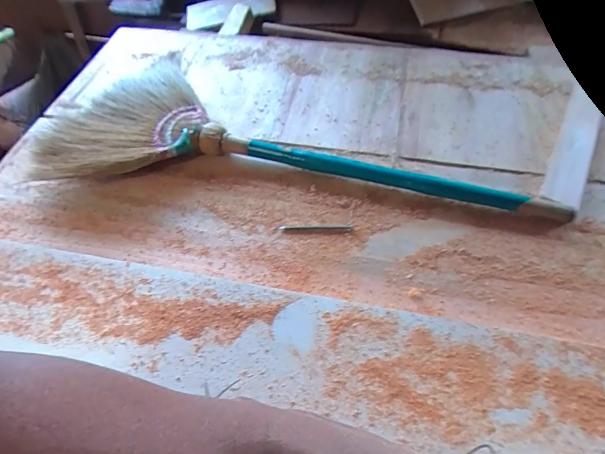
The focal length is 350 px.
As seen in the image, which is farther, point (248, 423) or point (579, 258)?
point (579, 258)

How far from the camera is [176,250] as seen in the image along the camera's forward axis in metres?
0.48

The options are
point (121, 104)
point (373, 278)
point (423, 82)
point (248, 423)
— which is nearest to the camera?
point (248, 423)

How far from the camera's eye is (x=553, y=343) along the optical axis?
0.38 meters

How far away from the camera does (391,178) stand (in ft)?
1.70

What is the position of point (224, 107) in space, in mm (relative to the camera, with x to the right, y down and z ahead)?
(-141, -215, 639)

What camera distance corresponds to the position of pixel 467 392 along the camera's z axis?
35.6 cm

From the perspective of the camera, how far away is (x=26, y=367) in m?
0.19

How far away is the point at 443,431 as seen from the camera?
34.0cm

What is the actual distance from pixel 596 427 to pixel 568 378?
0.146 ft

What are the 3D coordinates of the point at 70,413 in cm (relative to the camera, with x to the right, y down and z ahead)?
(-11.8, 9.5, 18.0)

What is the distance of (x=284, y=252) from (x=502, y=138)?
0.40 m

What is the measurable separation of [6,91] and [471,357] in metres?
2.04

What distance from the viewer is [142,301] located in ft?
1.38

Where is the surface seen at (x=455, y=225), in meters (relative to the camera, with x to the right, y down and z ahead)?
(0.210, -0.003, 0.487)

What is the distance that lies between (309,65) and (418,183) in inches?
13.45

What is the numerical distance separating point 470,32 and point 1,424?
1.05m

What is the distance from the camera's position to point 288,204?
514mm

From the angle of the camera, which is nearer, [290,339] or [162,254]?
[290,339]

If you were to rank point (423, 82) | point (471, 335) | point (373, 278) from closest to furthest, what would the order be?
point (471, 335) → point (373, 278) → point (423, 82)

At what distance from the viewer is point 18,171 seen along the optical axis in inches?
21.71

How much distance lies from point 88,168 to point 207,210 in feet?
0.56

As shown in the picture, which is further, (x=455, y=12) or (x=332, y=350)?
(x=455, y=12)
